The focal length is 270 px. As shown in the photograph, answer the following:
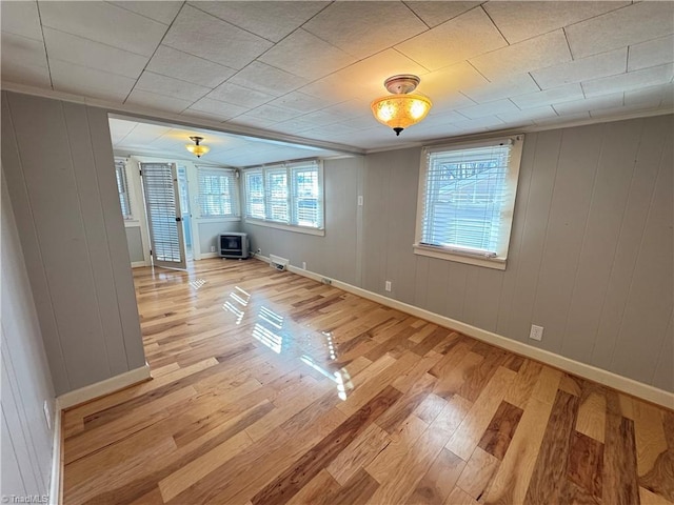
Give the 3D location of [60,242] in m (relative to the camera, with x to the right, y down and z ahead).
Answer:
(-1.76, -0.06, 1.73)

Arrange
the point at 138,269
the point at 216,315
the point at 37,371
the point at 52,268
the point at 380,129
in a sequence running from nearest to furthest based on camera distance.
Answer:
1. the point at 37,371
2. the point at 52,268
3. the point at 380,129
4. the point at 216,315
5. the point at 138,269

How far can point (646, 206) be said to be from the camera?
192cm

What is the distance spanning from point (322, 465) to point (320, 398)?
1.66ft

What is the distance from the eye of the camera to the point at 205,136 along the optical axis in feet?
11.3

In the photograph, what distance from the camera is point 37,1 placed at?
2.77 feet

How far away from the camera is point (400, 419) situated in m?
1.84

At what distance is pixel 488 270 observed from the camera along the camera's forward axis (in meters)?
2.75

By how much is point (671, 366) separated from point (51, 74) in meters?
4.23

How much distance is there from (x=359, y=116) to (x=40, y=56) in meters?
1.74

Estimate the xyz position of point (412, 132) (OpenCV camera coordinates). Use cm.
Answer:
(70, -113, 255)

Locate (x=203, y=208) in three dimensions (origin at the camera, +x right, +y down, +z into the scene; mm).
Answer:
(-2910, -955, 5941)

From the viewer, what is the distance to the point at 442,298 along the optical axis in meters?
3.12

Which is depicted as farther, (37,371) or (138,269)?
(138,269)

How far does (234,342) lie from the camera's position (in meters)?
2.72

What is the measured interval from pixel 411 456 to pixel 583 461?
38.8 inches

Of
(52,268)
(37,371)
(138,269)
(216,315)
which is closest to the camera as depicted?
(37,371)

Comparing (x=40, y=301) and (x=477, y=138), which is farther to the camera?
(x=477, y=138)

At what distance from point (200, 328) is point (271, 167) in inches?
132

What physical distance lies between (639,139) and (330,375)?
2.85 m

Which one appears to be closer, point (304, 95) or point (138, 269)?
point (304, 95)

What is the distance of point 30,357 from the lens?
1355 millimetres

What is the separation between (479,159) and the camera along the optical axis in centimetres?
265
